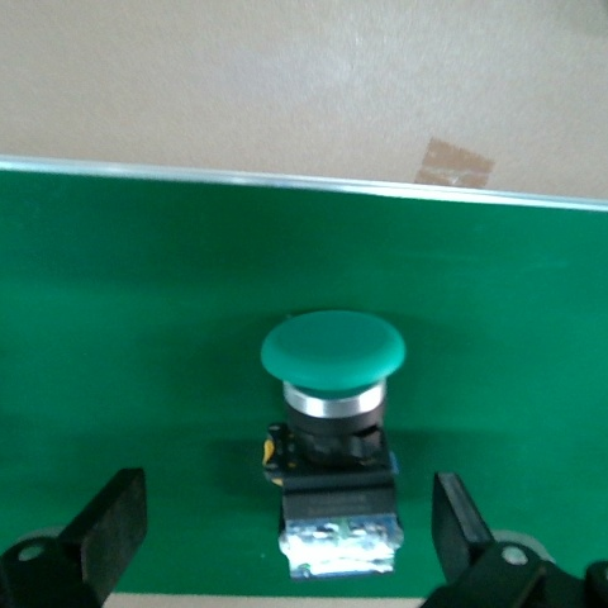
I need the distance from the fingertips to the green-capped button seen at (331, 445). (Unit: centimetres) Number only. Answer: 3.3
